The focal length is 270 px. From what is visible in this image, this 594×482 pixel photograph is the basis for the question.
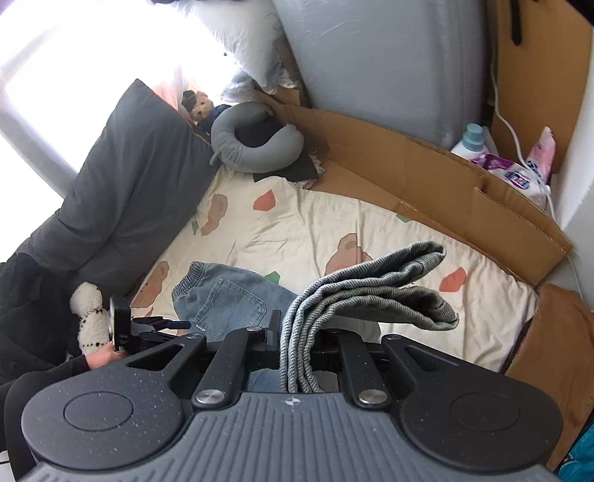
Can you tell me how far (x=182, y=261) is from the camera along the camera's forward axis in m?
0.853

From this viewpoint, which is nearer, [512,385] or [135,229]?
[512,385]

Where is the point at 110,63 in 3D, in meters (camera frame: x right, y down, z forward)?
(-0.593, -0.631, 0.595)

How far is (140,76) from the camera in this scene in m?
0.681

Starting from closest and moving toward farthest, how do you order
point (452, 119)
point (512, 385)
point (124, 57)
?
point (512, 385)
point (452, 119)
point (124, 57)

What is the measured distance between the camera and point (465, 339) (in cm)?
48.6

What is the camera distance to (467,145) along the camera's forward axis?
0.504 metres

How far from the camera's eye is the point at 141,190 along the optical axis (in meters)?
0.768

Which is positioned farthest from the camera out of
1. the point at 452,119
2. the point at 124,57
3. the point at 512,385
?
the point at 124,57

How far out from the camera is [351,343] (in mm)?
88

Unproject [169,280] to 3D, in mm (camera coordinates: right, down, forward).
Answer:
(-398, 75, 842)

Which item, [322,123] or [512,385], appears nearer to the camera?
[512,385]

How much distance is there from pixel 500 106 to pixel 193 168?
3.053 feet

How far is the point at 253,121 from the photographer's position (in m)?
0.846

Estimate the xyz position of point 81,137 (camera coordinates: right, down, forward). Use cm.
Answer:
(-70.9, -40.2, 67.4)

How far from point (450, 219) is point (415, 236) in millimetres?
102

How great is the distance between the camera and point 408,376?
0.066 m

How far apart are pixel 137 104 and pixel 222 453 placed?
944 mm

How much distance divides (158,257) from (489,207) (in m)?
0.988

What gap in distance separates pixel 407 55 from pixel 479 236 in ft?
1.407

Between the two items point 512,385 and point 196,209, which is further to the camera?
point 196,209

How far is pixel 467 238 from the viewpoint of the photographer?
22.90 inches

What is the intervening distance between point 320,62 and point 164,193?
24.03 inches
